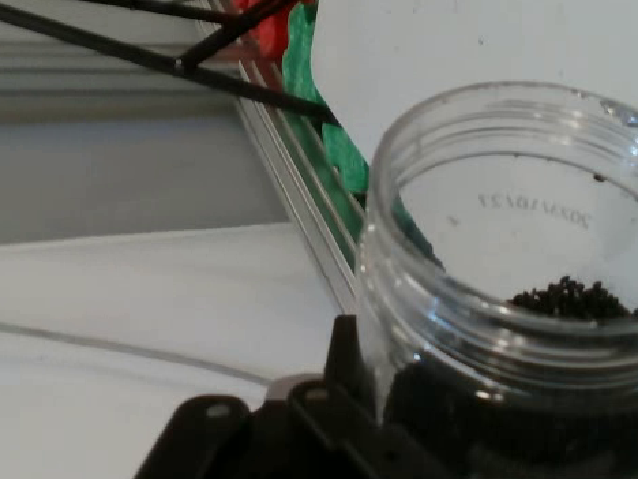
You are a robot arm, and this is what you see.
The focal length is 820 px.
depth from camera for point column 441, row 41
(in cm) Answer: About 57.3 cm.
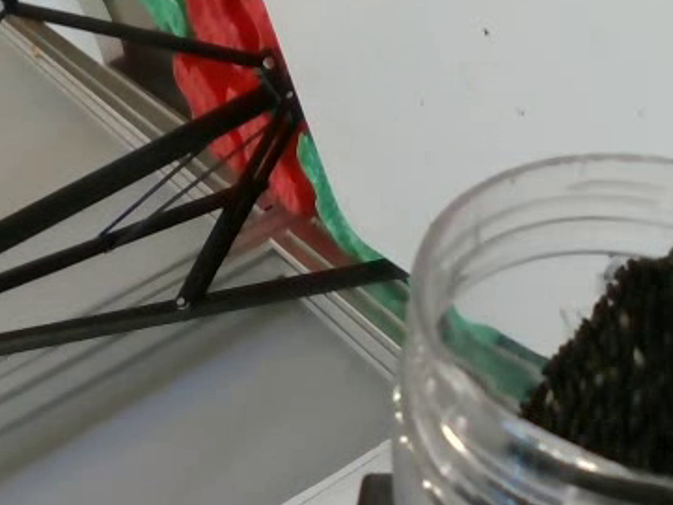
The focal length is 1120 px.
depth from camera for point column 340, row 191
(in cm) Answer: About 77.6 cm.
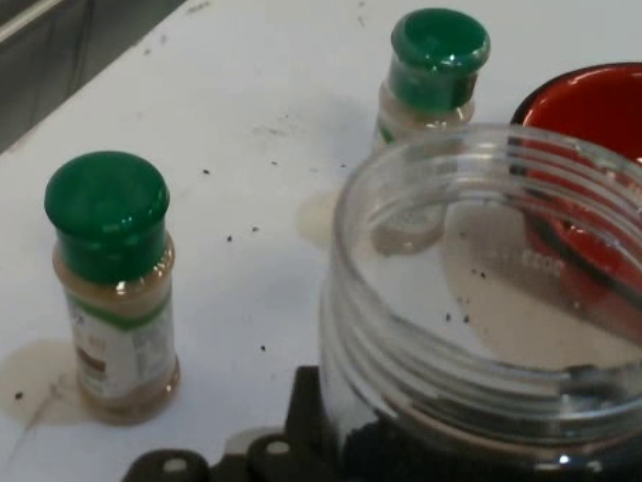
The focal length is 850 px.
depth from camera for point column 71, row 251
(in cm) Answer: About 25.5 cm.
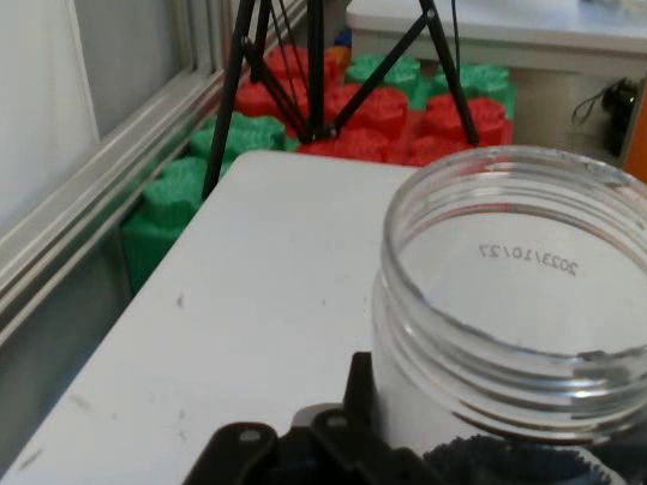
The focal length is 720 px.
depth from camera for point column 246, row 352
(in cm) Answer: About 58.7 cm.
